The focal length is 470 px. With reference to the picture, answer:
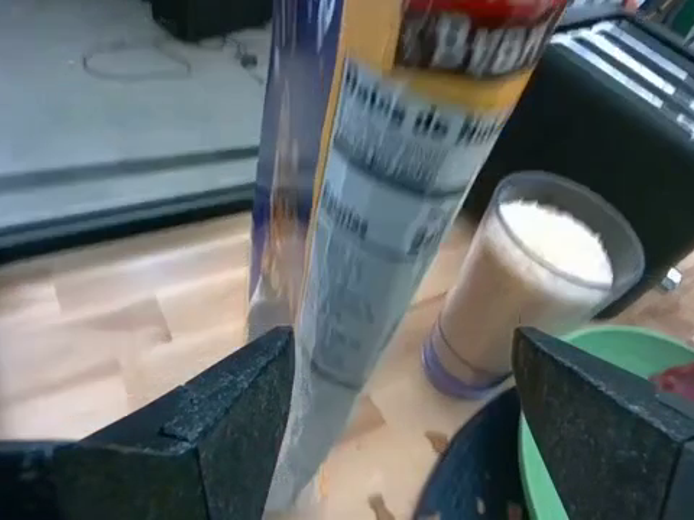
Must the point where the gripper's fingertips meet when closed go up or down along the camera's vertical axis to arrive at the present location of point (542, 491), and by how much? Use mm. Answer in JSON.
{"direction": "down", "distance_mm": 109}

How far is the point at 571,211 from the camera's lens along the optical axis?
276 mm

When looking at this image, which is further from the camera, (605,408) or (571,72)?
(571,72)

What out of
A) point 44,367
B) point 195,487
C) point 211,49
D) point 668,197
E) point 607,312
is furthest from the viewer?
point 211,49

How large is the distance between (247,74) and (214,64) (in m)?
0.152

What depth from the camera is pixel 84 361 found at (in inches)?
11.30

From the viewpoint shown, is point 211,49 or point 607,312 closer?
point 607,312

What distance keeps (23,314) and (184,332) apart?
9.7cm

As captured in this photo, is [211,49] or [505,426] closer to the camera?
[505,426]

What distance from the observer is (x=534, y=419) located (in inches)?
3.66

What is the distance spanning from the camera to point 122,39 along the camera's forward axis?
2.080 m

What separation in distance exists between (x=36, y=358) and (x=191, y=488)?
0.922 ft

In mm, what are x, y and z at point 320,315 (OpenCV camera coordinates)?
(-6, 13, 113)

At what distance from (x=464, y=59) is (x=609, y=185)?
1.159 ft

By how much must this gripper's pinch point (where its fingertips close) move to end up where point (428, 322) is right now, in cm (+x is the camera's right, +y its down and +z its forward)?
(5.1, 2.9, 25.8)

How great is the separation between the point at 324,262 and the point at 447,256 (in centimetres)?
33.6

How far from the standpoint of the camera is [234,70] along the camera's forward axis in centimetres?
213.8

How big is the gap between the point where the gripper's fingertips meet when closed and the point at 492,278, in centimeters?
15.8

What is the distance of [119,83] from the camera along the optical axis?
6.156 ft

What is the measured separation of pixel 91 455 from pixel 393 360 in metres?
0.304

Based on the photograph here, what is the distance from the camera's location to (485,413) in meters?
0.316

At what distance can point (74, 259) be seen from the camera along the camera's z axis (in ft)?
1.091

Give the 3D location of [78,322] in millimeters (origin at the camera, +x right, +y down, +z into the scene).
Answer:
(-171, 40, 303)

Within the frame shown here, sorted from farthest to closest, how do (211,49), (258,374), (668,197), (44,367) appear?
1. (211,49)
2. (668,197)
3. (44,367)
4. (258,374)

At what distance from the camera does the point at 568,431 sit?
0.080m

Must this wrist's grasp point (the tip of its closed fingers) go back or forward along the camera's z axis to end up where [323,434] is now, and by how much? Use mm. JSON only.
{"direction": "forward", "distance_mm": 42}

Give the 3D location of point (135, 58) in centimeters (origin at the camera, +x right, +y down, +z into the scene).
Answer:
(-89.6, -85.4, 200.8)
